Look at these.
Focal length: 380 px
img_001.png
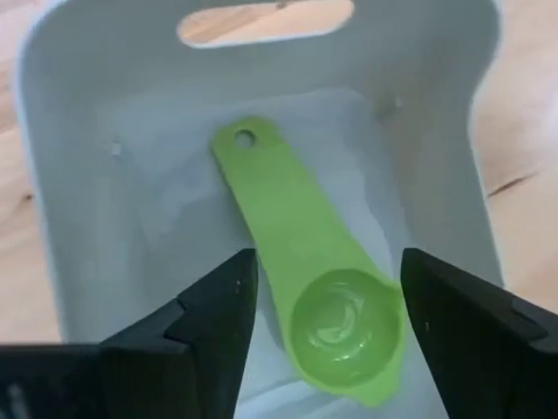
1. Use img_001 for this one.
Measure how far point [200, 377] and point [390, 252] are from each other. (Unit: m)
Approximately 0.135 m
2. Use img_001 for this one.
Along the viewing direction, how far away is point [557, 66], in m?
Approximately 0.211 m
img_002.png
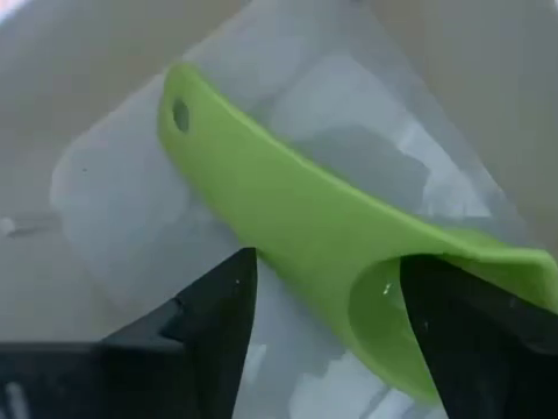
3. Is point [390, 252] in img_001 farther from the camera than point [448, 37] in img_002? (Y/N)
Y
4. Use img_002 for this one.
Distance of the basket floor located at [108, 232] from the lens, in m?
Approximately 0.123 m
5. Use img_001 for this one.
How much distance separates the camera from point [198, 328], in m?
Approximately 0.064 m
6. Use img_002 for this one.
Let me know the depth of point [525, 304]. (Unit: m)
Approximately 0.070 m
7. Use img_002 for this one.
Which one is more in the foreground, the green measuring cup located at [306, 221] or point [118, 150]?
The green measuring cup located at [306, 221]
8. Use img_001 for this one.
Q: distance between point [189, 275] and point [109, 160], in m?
Approximately 0.059 m
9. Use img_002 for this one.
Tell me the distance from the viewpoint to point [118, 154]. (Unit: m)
Approximately 0.122 m
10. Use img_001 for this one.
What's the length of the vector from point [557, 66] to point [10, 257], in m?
Approximately 0.296 m
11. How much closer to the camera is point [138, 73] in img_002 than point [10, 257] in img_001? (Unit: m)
0.038 m
